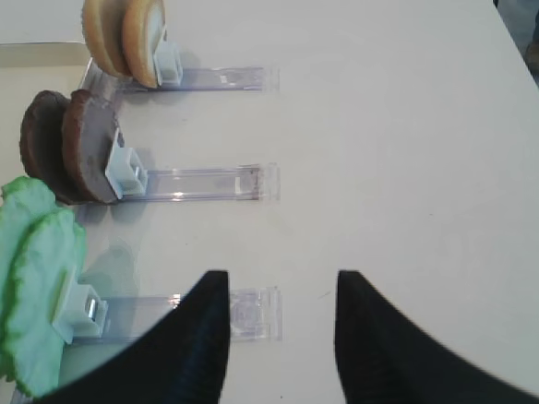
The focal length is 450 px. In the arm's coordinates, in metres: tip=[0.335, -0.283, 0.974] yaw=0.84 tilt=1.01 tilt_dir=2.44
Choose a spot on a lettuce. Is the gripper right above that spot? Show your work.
Lettuce: pixel (31, 277)
Going straight down, the gripper lands: below the image
Offset right in the image: about -0.143 m
Offset up in the image: about 0.073 m
Image right, in the arm's axes = (cos(yaw), sin(yaw)) = (cos(0.84), sin(0.84)) = (0.667, 0.745)
Image up, in the arm's axes = (-sin(yaw), cos(yaw)) = (-0.745, 0.667)
Move = offset right * image right + offset up * image up = -0.143 * (0.667, 0.745) + 0.073 * (-0.745, 0.667) = (-0.150, -0.058) m
Target = tip + move = (0.335, -0.283) + (-0.150, -0.058) = (0.185, -0.341) m
Length of the move = sqrt((-0.150)^2 + (-0.058)^2) = 0.161 m
Lined up (within 0.02 m)? 0.161 >= 0.02, so no
